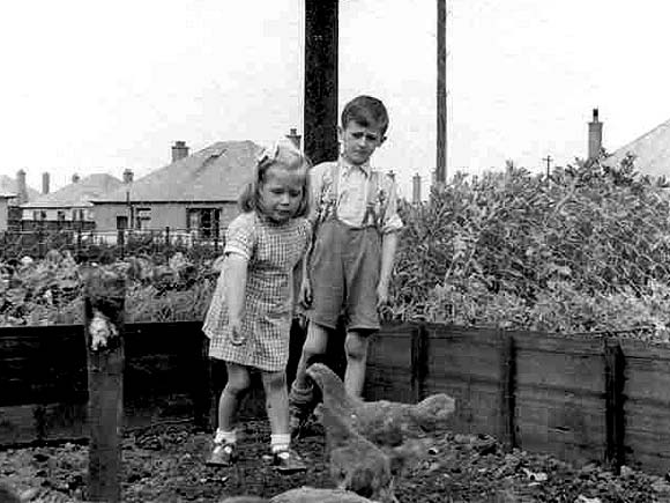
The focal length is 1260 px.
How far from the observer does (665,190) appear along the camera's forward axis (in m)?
9.25

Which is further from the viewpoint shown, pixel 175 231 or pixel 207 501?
pixel 175 231

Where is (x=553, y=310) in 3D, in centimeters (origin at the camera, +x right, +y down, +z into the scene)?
(121, 32, 696)

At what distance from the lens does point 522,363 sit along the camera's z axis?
20.0 feet

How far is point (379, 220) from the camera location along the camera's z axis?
20.2 feet

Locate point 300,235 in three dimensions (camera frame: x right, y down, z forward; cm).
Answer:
(-15, -7, 564)

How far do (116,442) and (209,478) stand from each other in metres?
1.24

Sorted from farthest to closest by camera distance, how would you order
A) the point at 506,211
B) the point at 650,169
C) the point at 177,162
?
the point at 177,162 > the point at 650,169 > the point at 506,211

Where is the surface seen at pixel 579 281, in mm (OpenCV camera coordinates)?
(1532, 188, 7911)

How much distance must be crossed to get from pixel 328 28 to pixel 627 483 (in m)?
3.51

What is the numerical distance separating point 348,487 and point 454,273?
12.9 feet

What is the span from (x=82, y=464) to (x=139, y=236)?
70.7 ft

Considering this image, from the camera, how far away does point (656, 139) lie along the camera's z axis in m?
37.9

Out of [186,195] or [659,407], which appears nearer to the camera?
[659,407]

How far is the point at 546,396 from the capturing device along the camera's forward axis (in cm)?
598

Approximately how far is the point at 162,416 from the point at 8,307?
1487mm

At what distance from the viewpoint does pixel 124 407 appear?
21.2 ft

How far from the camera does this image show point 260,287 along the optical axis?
5599 mm

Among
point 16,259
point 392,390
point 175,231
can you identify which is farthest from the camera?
point 175,231

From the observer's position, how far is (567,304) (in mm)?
7074

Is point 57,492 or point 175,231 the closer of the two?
point 57,492

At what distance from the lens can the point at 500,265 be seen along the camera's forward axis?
7767mm

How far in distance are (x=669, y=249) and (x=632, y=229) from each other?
0.36 metres
